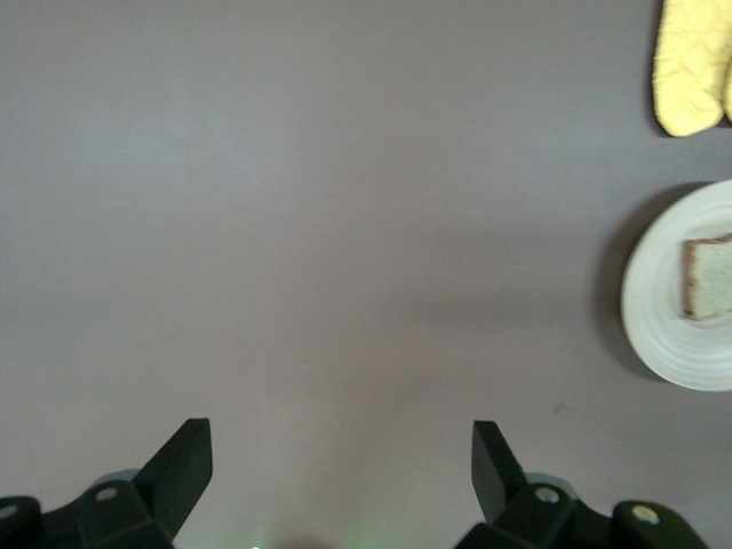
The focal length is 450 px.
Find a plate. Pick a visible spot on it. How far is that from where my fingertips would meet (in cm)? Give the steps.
Where the fingertips would meet: at (341, 447), depth: about 16.4 cm
Plate: at (657, 315), depth: about 62.8 cm
Forward = object depth - fingertip depth = 62.8 - 16.4 = 46.4 cm
Right of the fingertips: about 42.1 cm
Down from the fingertips: about -1.1 cm
Straight-line distance = sqrt(forward^2 + right^2 + down^2) = sqrt(46.4^2 + 42.1^2 + (-1.1)^2) = 62.7 cm
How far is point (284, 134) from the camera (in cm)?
57.1
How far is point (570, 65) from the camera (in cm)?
57.3
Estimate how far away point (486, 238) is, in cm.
61.4
